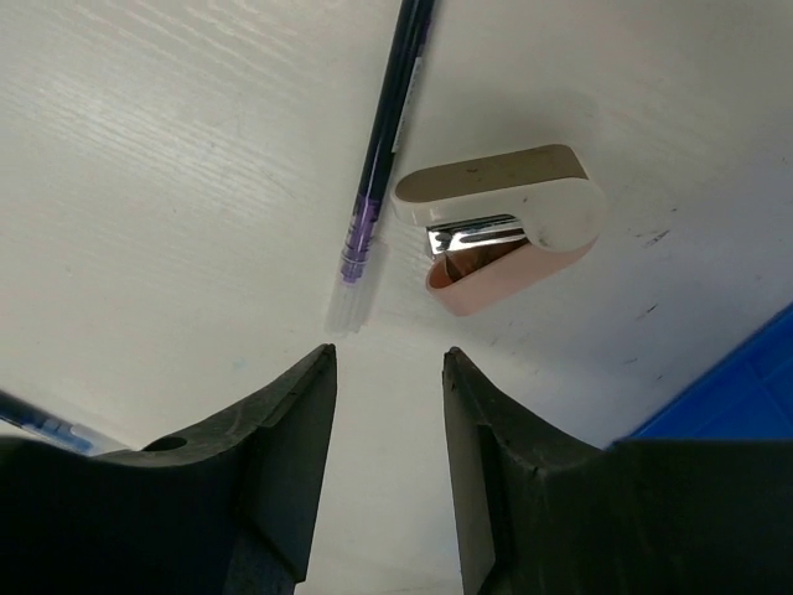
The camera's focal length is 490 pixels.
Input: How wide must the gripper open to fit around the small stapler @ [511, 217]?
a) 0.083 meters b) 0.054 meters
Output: b)
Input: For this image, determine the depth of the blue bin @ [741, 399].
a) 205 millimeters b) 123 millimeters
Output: a)
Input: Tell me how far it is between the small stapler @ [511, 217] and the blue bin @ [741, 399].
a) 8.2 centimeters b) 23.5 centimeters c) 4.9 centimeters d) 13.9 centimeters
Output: d)
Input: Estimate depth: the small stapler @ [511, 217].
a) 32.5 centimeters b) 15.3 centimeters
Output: b)
